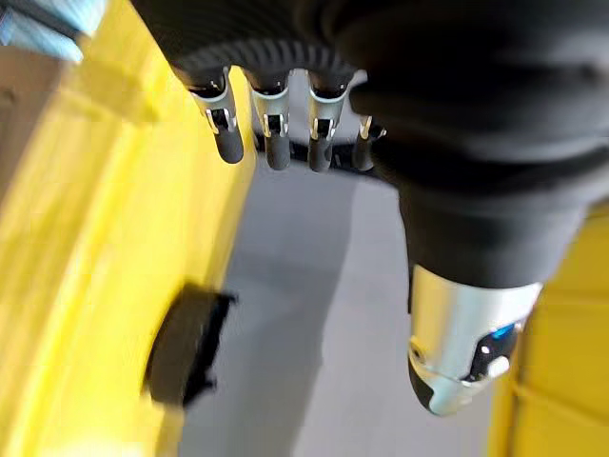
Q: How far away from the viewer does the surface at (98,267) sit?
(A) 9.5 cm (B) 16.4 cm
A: (B) 16.4 cm
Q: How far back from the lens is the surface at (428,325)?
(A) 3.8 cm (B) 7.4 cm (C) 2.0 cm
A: (B) 7.4 cm
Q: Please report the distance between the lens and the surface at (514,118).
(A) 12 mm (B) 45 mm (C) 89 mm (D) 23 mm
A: (B) 45 mm
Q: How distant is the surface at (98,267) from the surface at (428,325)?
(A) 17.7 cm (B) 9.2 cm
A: (A) 17.7 cm
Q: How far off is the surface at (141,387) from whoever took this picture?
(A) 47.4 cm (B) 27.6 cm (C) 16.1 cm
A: (B) 27.6 cm
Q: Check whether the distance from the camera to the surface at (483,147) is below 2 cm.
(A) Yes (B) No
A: (B) No
